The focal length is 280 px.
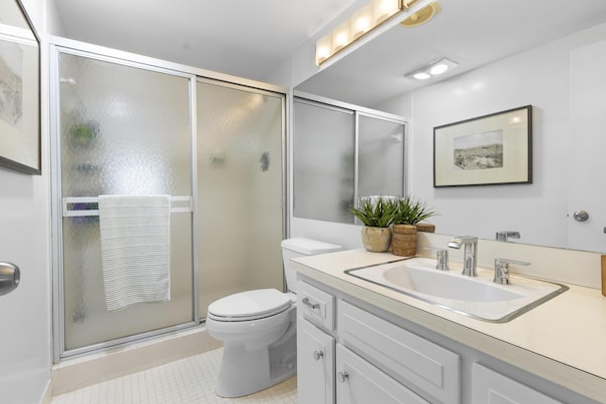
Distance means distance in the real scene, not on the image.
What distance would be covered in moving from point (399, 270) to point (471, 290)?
0.24 meters

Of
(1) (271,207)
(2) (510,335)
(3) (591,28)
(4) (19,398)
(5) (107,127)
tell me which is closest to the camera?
(2) (510,335)

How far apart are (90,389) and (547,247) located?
2284 millimetres

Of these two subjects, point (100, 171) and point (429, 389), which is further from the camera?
point (100, 171)

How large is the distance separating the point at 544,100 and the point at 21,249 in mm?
1915

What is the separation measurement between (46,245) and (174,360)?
103 centimetres

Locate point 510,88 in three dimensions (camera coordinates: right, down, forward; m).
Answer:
(0.72, -0.39, 0.97)

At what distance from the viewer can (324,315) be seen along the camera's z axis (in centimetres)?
101

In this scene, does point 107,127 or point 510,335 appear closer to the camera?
point 510,335

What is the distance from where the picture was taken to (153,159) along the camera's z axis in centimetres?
187

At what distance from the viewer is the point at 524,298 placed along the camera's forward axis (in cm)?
76

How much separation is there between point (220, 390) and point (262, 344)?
329mm

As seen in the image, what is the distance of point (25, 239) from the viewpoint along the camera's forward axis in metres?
1.14

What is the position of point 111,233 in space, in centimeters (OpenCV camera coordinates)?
(-114, 19, 171)

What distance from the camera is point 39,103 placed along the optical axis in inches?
50.8

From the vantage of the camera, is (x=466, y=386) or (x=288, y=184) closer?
(x=466, y=386)

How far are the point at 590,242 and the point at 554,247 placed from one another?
0.28 ft

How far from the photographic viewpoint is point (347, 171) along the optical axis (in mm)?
1741

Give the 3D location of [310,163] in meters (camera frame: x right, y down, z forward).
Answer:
(0.06, -0.28, 2.12)

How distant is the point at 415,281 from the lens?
108 centimetres

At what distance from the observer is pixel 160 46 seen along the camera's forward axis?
7.42 feet

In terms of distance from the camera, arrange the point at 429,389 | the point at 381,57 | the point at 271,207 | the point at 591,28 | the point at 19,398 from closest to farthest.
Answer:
the point at 429,389, the point at 591,28, the point at 19,398, the point at 381,57, the point at 271,207

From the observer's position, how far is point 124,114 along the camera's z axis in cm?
179
